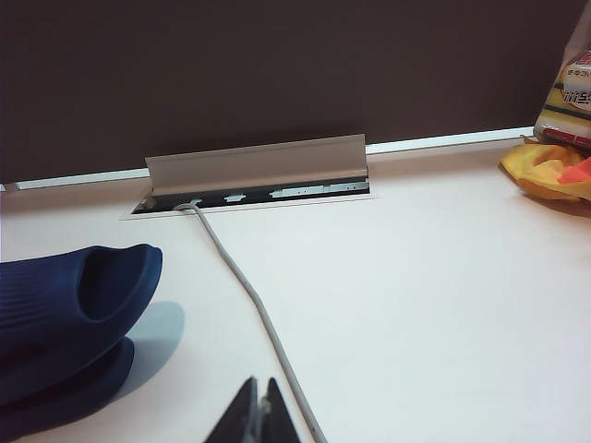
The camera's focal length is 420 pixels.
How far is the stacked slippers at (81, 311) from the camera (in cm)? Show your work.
Physical size ≈ 14.1 cm
Edge pixels: (81, 249), (81, 418)
Size in pixels = 418 - 249 = 169 px
Depth = focal length · physical size / size in pixels = 420 · 14.1 / 169 = 35.0 cm
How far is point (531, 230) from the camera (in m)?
0.474
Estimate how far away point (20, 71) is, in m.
0.675
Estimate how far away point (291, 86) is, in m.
0.652
